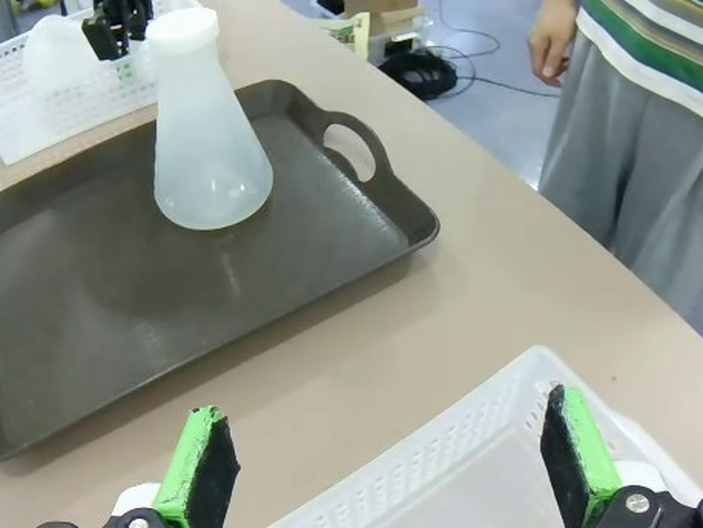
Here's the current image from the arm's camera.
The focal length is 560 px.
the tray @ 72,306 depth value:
41.1 centimetres
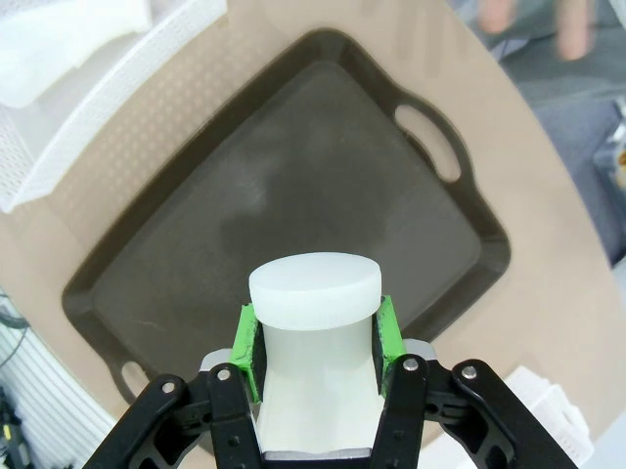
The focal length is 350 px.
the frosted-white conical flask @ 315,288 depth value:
11.3 centimetres
